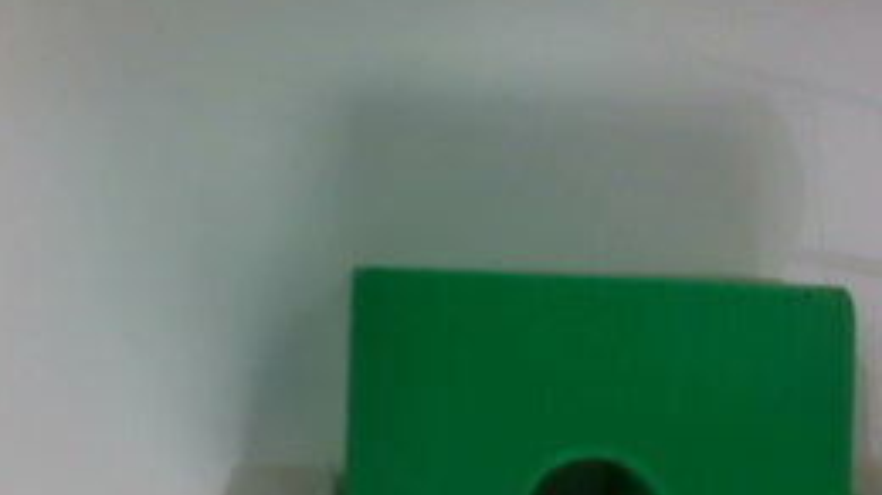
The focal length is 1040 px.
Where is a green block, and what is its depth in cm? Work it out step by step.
Pixel: (608, 452)
Opposite edges: (350, 449), (848, 462)
Span in the image = sqrt((848 - 350)^2 + (462 - 449)^2) = 498 px
Actual span: about 5.8 cm
Depth = focal length * actual span / span in the image = 1040 * 5.8 / 498 = 12.1 cm
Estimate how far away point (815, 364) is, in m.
0.122
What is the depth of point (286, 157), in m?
0.152
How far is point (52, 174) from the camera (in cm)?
15.3
